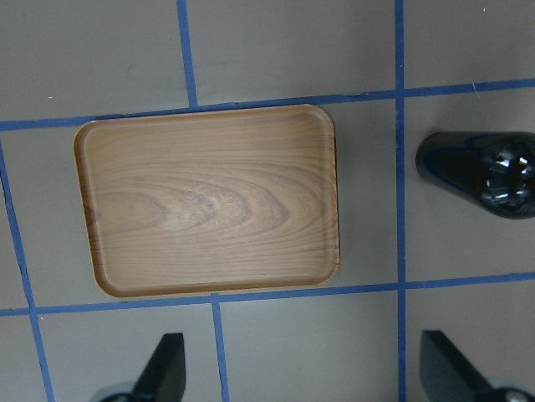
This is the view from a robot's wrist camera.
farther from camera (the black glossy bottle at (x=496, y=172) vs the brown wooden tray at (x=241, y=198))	the brown wooden tray
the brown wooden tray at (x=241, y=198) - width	308 millimetres
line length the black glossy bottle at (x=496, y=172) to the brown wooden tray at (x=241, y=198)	272 millimetres
